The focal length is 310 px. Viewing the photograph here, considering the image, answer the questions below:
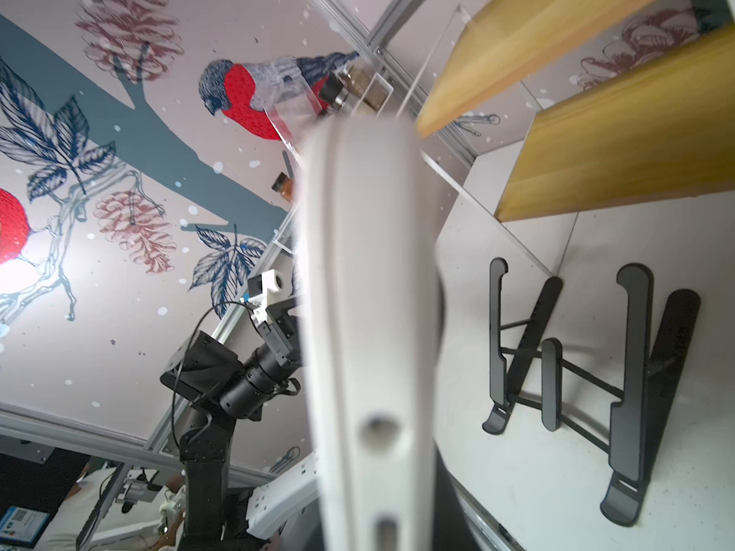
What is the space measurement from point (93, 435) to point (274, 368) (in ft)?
1.648

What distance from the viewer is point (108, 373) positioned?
64.2cm

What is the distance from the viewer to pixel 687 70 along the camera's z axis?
0.299m

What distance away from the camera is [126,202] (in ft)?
2.048

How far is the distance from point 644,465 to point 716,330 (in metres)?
0.157

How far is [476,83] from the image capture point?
29.5 centimetres

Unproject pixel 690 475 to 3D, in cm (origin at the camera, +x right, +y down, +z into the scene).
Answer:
(31.3, 18.1, 27.8)

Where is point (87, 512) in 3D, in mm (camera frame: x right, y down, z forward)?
(-629, 500, 749)

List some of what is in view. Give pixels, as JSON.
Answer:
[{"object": "stand", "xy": [567, 381]}]

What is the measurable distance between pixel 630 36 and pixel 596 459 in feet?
2.106

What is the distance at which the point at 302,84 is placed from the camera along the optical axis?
0.728 metres

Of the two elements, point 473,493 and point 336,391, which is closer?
point 336,391

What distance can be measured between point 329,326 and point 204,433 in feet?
1.432

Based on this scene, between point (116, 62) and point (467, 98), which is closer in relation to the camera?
point (467, 98)

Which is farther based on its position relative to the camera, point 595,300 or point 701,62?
point 595,300

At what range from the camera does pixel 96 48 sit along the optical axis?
582 millimetres

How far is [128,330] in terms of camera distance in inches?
25.54

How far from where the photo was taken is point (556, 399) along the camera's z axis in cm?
36.5
